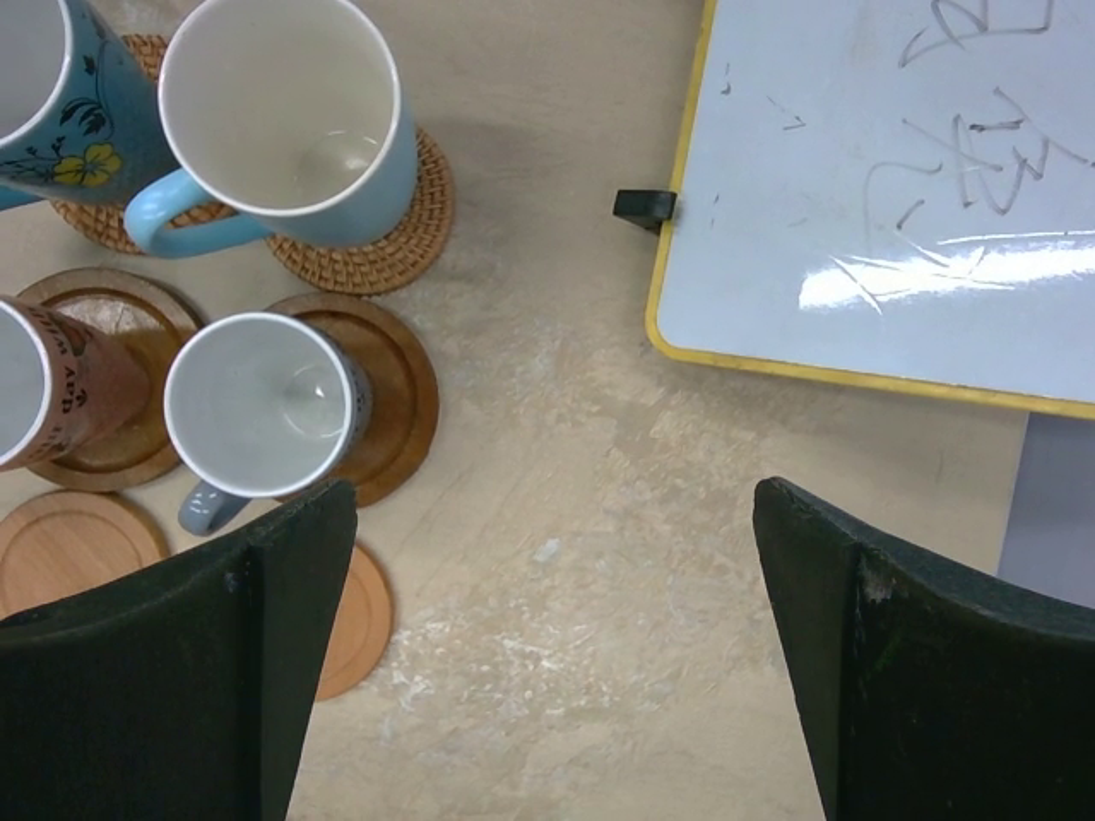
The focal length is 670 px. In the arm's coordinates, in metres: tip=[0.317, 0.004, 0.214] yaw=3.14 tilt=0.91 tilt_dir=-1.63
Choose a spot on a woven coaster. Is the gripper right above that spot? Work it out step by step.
Woven coaster: pixel (373, 269)
Spot straight below the gripper: (534, 455)
Gap right in the picture ≈ -0.080 m
Gap up in the picture ≈ 0.094 m
Picture right, in the arm's axes = (cos(yaw), sin(yaw)) = (cos(3.14), sin(3.14)) = (-1.000, 0.002)
Picture up, in the arm's axes = (-sin(yaw), cos(yaw)) = (-0.002, -1.000)
Move = gap right * picture right + gap up * picture up = -0.080 * (-1.000, 0.002) + 0.094 * (-0.002, -1.000) = (0.080, -0.094) m
Target = tip + move = (0.317, 0.004) + (0.080, -0.094) = (0.397, -0.090) m
Length of the move = sqrt(0.080^2 + (-0.094)^2) = 0.123 m
Lined up (within 0.02 m)? 0.123 >= 0.02, so no
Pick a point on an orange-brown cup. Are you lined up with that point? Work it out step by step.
Orange-brown cup: pixel (74, 385)
Spot straight below the gripper: (534, 455)
Gap right in the picture ≈ -0.178 m
Gap up in the picture ≈ 0.032 m
Picture right, in the arm's axes = (cos(yaw), sin(yaw)) = (cos(3.14), sin(3.14)) = (-1.000, 0.002)
Picture up, in the arm's axes = (-sin(yaw), cos(yaw)) = (-0.002, -1.000)
Move = gap right * picture right + gap up * picture up = -0.178 * (-1.000, 0.002) + 0.032 * (-0.002, -1.000) = (0.178, -0.032) m
Target = tip + move = (0.317, 0.004) + (0.178, -0.032) = (0.495, -0.028) m
Length of the move = sqrt(0.178^2 + (-0.032)^2) = 0.181 m
Lined up (within 0.02 m)? 0.181 >= 0.02, so no
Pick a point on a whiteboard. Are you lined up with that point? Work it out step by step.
Whiteboard: pixel (883, 221)
Spot straight below the gripper: (534, 455)
Gap right in the picture ≈ 0.145 m
Gap up in the picture ≈ 0.099 m
Picture right, in the arm's axes = (cos(yaw), sin(yaw)) = (cos(3.14), sin(3.14)) = (-1.000, 0.002)
Picture up, in the arm's axes = (-sin(yaw), cos(yaw)) = (-0.002, -1.000)
Move = gap right * picture right + gap up * picture up = 0.145 * (-1.000, 0.002) + 0.099 * (-0.002, -1.000) = (-0.145, -0.099) m
Target = tip + move = (0.317, 0.004) + (-0.145, -0.099) = (0.172, -0.095) m
Length of the move = sqrt((-0.145)^2 + (-0.099)^2) = 0.176 m
Lined up (within 0.02 m)? 0.176 >= 0.02, so no
